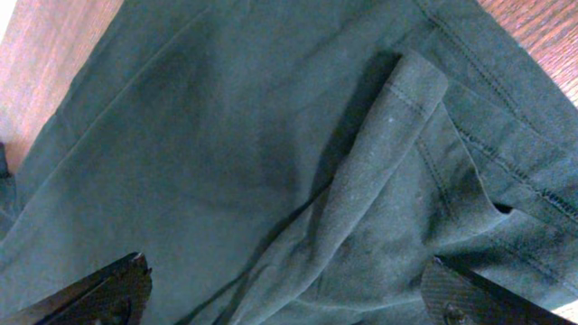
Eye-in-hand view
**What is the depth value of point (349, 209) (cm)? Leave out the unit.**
19.1

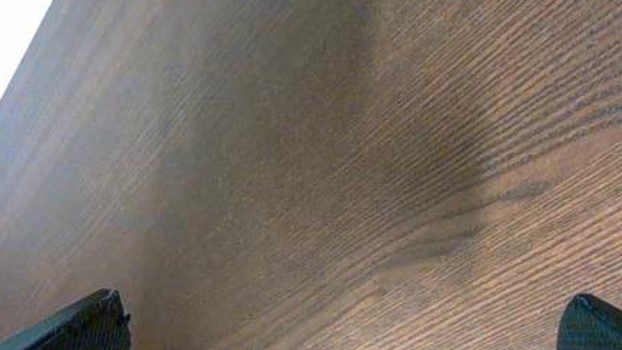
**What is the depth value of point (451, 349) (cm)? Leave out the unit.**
22.1

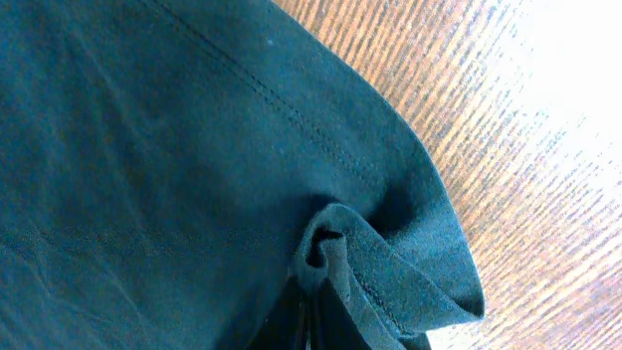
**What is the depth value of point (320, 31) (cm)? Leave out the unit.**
9.7

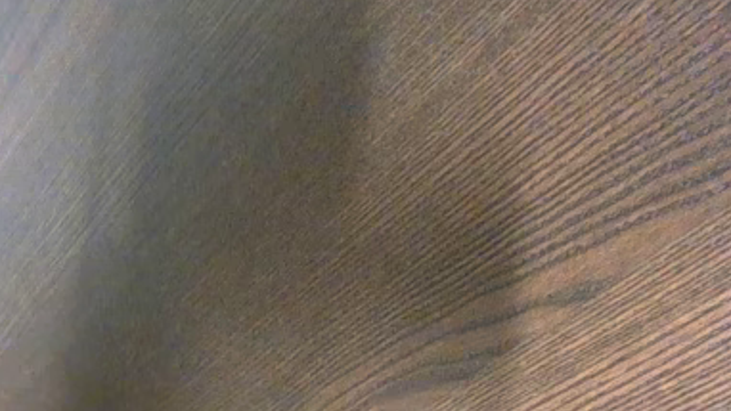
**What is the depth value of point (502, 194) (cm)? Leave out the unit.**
22.1

